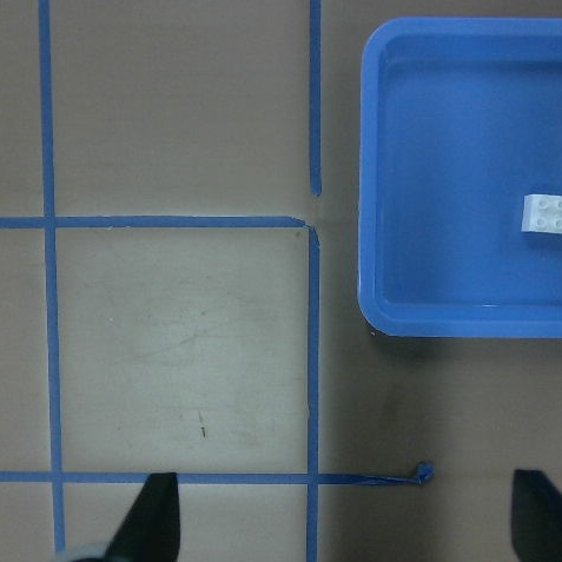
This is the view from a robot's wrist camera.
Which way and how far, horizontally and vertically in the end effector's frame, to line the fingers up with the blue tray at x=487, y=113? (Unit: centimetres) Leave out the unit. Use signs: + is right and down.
+14.8, -17.1
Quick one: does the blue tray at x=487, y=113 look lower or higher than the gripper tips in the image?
higher
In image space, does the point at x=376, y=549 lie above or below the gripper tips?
below
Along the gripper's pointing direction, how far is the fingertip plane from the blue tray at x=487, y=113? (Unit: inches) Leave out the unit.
13.5
